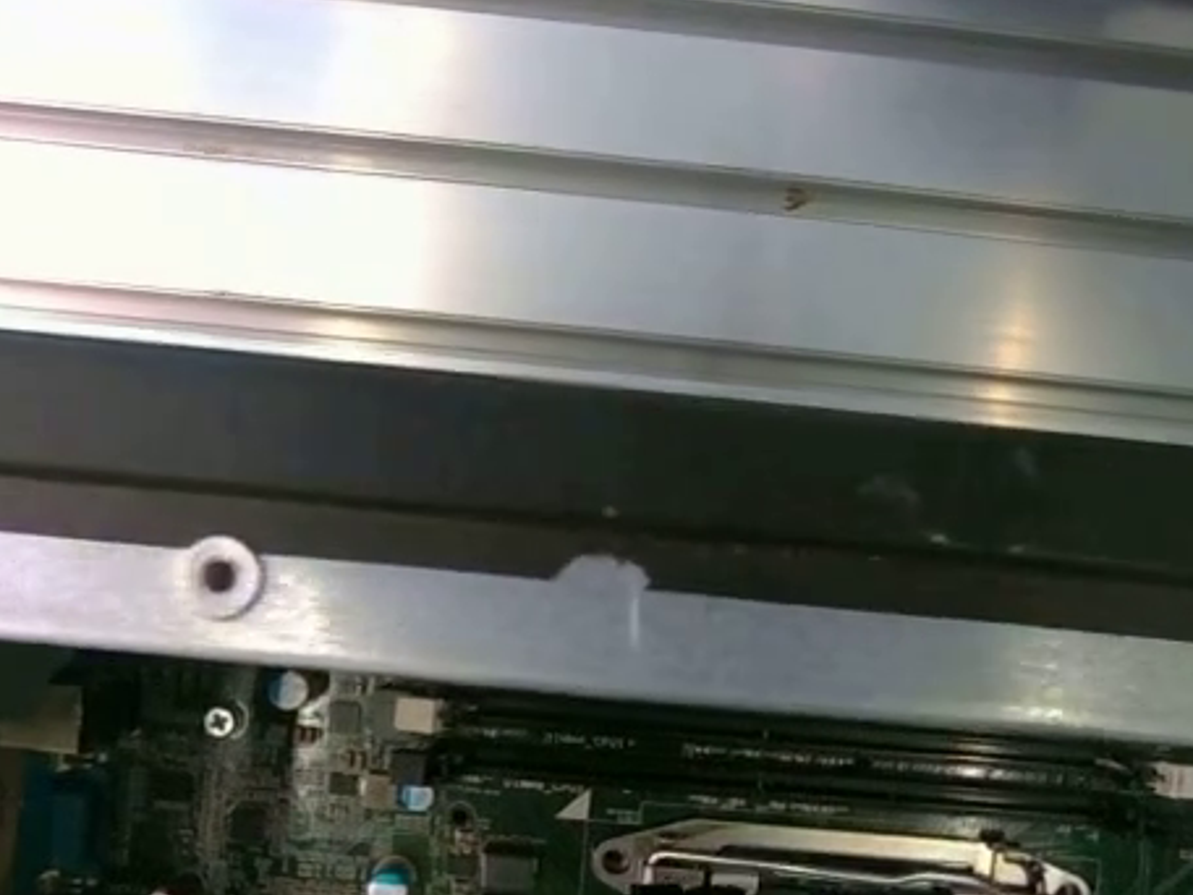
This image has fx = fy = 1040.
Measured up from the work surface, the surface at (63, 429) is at 17.4 cm.
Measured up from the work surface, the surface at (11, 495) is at 17.4 cm.
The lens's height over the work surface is 23.7 cm.
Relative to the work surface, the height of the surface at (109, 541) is 17.4 cm.
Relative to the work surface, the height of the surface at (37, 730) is 5.0 cm.
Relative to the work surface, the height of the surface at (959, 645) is 17.5 cm.
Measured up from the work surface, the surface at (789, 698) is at 17.4 cm.
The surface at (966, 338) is 0.0 cm above the work surface.
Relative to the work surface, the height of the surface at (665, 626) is 17.4 cm.
